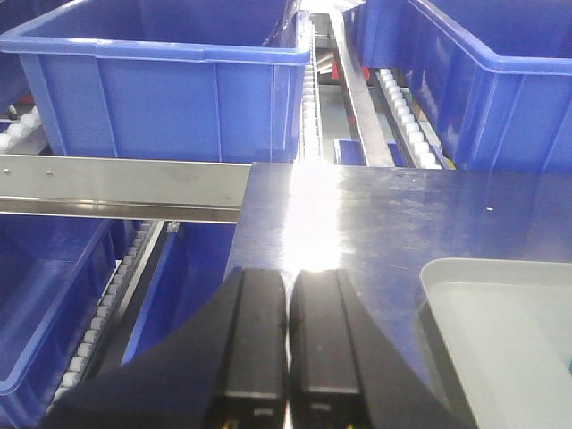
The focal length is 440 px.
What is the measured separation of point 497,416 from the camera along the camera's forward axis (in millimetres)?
243

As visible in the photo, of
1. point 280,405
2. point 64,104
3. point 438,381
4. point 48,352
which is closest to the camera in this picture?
point 280,405

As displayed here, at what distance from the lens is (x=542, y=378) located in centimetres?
26.6

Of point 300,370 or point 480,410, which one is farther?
point 480,410

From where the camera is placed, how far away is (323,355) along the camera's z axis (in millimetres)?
82

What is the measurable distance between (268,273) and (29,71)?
51.3 centimetres

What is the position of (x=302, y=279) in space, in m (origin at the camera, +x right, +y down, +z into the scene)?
(0.006, 0.021, 0.111)

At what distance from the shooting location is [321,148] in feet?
2.06

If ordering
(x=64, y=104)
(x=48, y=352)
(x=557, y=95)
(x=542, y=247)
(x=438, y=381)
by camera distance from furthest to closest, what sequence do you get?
1. (x=48, y=352)
2. (x=64, y=104)
3. (x=557, y=95)
4. (x=542, y=247)
5. (x=438, y=381)

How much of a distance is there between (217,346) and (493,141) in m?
0.54

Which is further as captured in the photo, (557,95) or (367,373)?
(557,95)

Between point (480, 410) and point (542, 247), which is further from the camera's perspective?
point (542, 247)

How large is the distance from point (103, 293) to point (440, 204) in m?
0.89

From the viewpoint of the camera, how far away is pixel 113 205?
614mm

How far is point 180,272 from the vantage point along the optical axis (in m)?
1.06

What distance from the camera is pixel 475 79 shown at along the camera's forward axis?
20.46 inches

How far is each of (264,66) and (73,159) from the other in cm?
27.8

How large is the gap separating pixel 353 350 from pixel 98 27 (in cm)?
76.5

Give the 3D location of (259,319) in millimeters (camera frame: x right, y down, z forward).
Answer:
(-4, 27, 95)

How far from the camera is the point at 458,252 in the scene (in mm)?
390

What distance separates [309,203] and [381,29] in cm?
57.3

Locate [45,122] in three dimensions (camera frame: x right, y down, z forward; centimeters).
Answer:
(-28.8, -8.8, 55.0)

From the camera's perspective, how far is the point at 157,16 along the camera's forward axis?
36.14 inches
